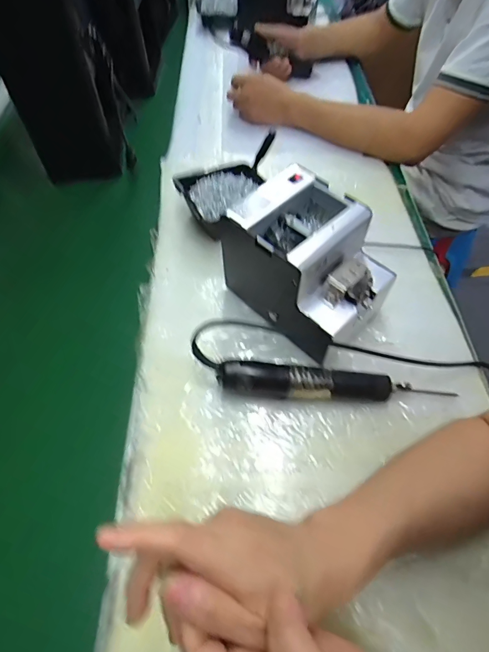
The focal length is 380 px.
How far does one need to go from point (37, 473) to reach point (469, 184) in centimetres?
106.3

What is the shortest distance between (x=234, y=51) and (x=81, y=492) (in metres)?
0.986

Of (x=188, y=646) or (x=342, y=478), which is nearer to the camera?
(x=188, y=646)

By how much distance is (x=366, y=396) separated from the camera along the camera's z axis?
443mm

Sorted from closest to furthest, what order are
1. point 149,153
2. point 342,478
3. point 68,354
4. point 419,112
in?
point 342,478, point 419,112, point 68,354, point 149,153

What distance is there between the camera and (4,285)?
69.8cm

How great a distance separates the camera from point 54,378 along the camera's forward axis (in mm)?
742

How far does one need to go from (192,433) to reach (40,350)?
454mm

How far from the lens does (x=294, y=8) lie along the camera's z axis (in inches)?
39.40

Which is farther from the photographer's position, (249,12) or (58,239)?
(249,12)

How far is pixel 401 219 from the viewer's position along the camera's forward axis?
0.624 m

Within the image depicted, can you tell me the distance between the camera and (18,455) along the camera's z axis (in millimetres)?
699

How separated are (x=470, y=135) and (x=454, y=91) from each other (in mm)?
161

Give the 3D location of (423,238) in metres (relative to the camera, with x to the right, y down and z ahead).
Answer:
(0.283, -0.139, 0.602)

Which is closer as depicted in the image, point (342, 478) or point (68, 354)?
point (342, 478)

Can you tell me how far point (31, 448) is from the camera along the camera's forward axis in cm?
71.1

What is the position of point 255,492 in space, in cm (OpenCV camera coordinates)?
(1.2, 17.7, 40.6)

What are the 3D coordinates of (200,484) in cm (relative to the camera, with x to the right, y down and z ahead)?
(-4.8, 17.1, 41.1)

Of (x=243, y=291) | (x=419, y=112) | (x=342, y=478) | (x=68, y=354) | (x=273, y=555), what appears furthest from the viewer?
(x=68, y=354)

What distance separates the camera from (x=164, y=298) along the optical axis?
1.848ft

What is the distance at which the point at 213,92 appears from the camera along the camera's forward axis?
86.9 centimetres

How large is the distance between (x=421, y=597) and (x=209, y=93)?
3.150 feet

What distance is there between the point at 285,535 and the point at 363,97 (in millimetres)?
962
